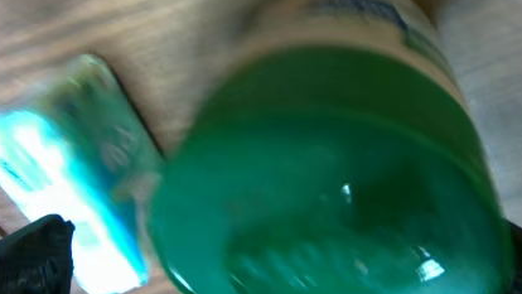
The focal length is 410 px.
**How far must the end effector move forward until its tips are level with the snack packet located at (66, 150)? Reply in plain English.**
In the pointing direction, the distance still to close between the jaws and the snack packet located at (66, 150) is 3.7cm.

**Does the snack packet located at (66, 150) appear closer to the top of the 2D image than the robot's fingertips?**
Yes.

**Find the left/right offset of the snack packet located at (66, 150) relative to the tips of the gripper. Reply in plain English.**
The TCP must translate sideways to align with the snack packet located at (66, 150), by 7.0cm left.

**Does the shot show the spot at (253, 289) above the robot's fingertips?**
No.

